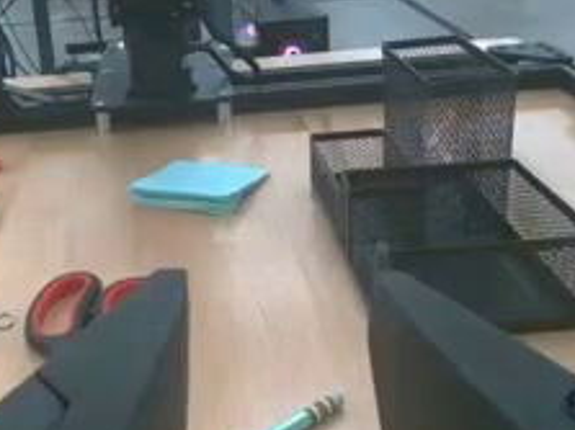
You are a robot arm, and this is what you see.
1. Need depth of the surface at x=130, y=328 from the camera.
Roughly 8.5 cm.
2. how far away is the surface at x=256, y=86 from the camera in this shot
I'd estimate 75.0 cm.
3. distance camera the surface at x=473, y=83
About 52.3 cm.
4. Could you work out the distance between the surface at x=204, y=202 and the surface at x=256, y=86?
Estimated: 21.4 cm.
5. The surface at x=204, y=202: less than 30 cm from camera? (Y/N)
N.
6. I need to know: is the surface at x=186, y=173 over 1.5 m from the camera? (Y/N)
N.
